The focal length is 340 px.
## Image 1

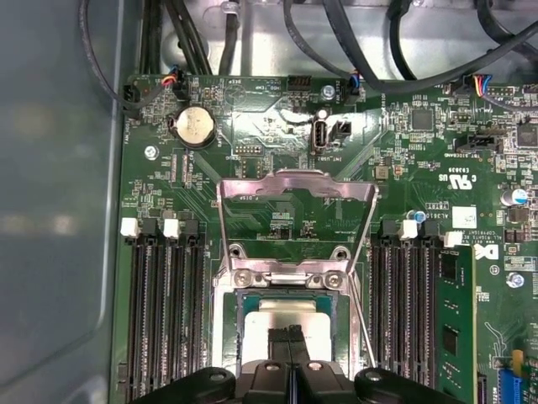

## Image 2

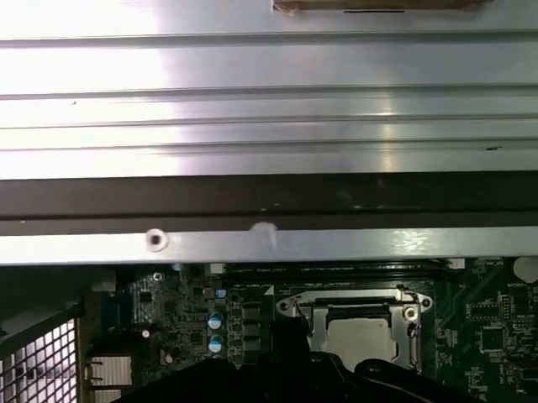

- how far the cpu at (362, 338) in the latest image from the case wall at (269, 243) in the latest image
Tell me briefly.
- Close to 17.1 centimeters.
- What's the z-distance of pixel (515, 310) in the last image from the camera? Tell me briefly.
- It's 22.0 centimeters away.
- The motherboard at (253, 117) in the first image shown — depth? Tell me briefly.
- 18.1 centimeters.
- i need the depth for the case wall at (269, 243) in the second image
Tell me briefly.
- Approximately 7.0 centimeters.
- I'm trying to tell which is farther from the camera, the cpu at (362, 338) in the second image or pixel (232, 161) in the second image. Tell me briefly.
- pixel (232, 161) in the second image
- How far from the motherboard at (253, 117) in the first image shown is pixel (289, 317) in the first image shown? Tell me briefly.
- I get 10.6 centimeters.
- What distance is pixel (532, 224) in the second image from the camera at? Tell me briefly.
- I'd say 7.0 centimeters.
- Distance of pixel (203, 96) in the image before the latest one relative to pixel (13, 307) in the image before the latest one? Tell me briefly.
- The distance is about 12.8 centimeters.
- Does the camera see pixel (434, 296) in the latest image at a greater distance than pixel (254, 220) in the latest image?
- Yes
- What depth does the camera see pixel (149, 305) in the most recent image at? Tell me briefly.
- About 21.8 centimeters.
